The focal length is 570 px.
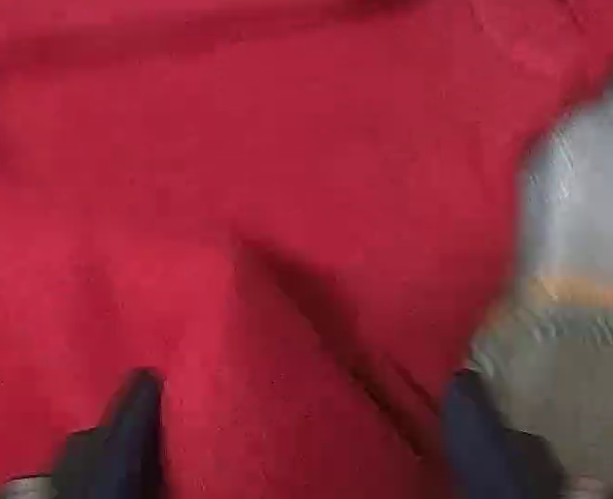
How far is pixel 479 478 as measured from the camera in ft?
0.282

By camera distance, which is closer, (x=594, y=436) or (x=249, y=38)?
(x=594, y=436)

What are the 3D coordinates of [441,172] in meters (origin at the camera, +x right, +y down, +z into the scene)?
(0.038, -0.021, 0.156)

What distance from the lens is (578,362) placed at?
0.420 feet

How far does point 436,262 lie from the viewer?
142 millimetres

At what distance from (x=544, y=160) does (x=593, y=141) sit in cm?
2.0

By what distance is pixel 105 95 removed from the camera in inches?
8.40

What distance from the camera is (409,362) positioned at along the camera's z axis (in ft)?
0.414

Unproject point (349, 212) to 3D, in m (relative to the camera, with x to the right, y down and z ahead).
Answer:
(0.012, -0.010, 0.155)

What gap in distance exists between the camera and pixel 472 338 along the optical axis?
13.5cm

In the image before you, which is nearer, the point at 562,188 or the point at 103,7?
the point at 562,188

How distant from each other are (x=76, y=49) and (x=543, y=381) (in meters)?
0.234

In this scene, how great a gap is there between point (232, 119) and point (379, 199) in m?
0.064

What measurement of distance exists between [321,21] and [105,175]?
0.105m

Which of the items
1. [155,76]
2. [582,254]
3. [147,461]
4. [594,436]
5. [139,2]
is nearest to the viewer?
[147,461]

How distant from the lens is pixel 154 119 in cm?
19.7

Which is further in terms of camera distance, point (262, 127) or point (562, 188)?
point (262, 127)

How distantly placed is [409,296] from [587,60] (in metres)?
0.098

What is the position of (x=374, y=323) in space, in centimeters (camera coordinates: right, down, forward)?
(1.5, 1.7, 13.0)

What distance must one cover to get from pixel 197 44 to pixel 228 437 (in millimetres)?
175

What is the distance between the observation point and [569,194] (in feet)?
0.508

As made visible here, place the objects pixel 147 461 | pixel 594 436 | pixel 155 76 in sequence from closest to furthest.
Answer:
1. pixel 147 461
2. pixel 594 436
3. pixel 155 76

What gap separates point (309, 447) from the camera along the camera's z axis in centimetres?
10.2
